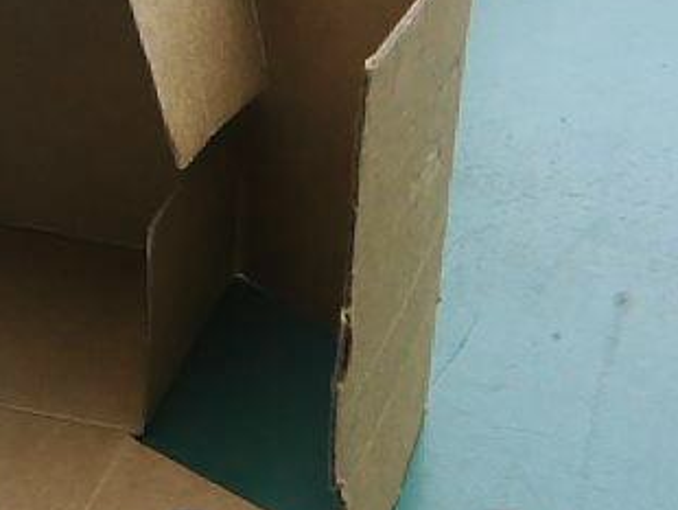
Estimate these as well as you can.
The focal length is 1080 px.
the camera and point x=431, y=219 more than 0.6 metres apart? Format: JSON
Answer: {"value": false}
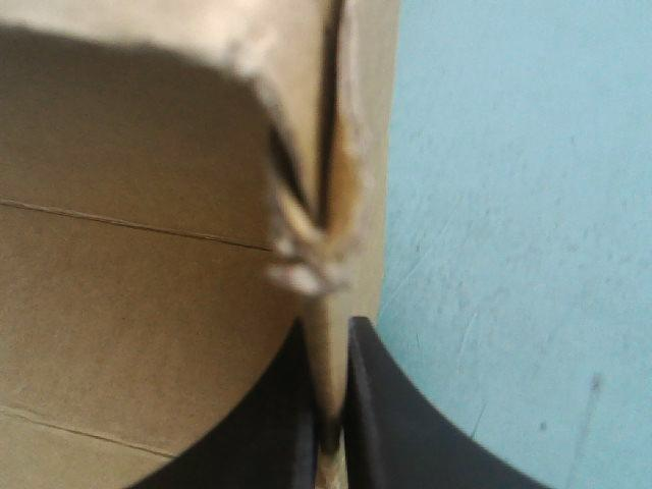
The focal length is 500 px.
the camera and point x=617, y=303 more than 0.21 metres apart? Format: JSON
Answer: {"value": true}
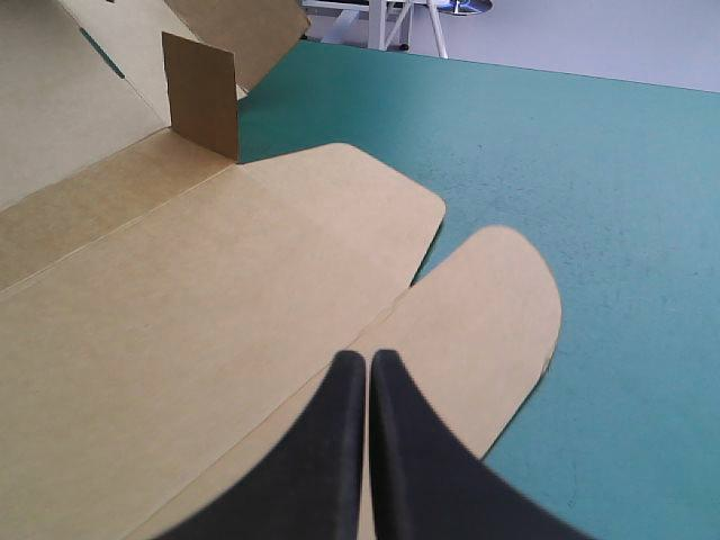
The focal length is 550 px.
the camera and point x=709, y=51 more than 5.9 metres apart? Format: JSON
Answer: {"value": false}
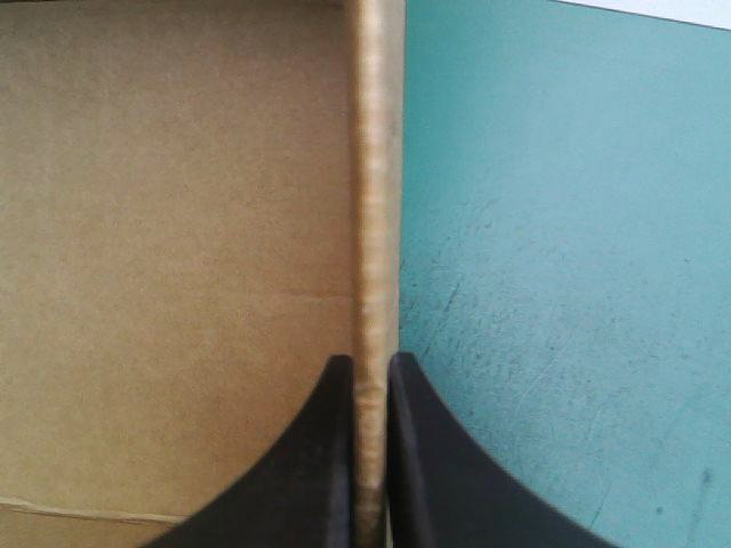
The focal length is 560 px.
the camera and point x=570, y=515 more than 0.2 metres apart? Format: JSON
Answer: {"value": true}
